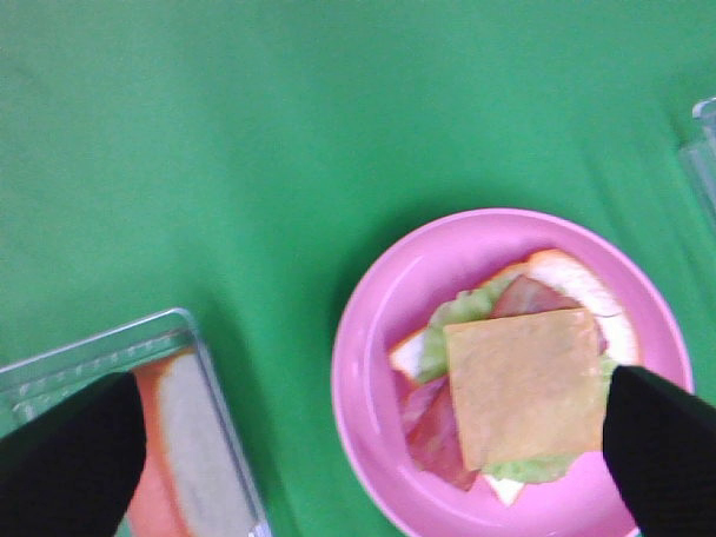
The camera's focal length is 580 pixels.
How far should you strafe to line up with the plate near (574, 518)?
11.9cm right
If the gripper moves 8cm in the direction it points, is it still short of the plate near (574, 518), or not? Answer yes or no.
yes
